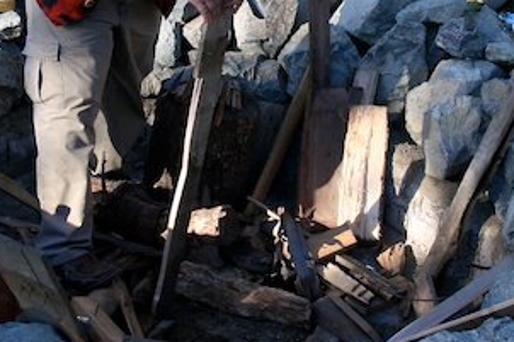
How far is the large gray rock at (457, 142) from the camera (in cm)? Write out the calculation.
Edges: (454, 97), (454, 178)
True size ≈ 30.7 cm
Size in pixels = 178 - 97 = 81 px
Focal length ≈ 1150 px
Depth = focal length * true size / size in pixels = 1150 * 30.7 / 81 = 435.9 cm
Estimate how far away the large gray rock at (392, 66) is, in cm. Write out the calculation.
Edges: (397, 23), (396, 110)
True size ≈ 36.6 cm
Size in pixels = sqrt((397 - 396)^2 + (110 - 23)^2) = 87 px
Depth = focal length * true size / size in pixels = 1150 * 36.6 / 87 = 483.8 cm
